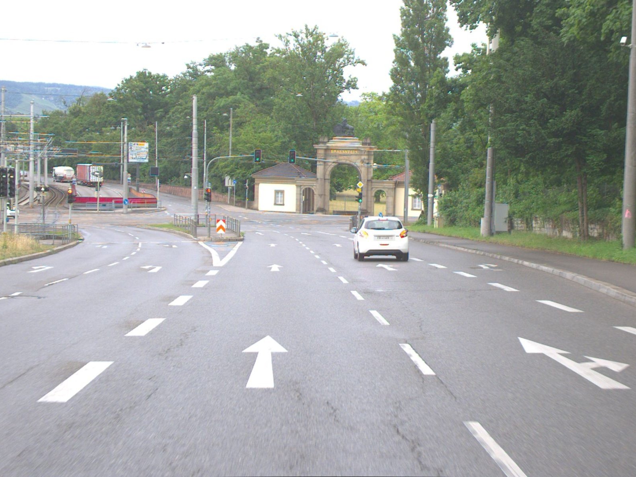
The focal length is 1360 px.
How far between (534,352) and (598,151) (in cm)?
3550

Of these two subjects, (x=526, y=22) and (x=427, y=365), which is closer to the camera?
(x=427, y=365)

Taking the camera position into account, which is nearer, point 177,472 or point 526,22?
point 177,472

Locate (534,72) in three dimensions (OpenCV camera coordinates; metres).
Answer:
(8.02, -6.13, 50.46)

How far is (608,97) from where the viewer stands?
4970 centimetres

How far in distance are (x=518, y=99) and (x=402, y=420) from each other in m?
42.6

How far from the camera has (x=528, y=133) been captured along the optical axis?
49.5m

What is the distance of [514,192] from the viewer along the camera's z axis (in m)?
78.2

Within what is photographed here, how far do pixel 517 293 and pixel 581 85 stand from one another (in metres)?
23.9

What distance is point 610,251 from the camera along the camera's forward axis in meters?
42.5

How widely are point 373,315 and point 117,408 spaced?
10868mm

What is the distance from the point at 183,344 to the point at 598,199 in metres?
36.5

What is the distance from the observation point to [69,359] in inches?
584

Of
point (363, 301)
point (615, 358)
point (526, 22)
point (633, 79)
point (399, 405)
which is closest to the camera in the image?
point (399, 405)

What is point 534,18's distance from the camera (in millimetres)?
63017

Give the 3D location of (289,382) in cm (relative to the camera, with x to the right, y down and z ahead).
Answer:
(-26, 135, 1287)

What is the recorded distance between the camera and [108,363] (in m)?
14.6

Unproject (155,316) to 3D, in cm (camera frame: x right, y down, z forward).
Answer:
(-254, 121, 2131)

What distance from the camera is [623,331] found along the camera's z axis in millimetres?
19098

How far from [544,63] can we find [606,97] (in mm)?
2604

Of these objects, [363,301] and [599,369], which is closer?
[599,369]

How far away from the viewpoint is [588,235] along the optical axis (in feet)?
184

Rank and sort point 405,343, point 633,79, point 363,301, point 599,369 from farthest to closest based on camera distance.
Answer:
point 633,79 > point 363,301 > point 405,343 > point 599,369
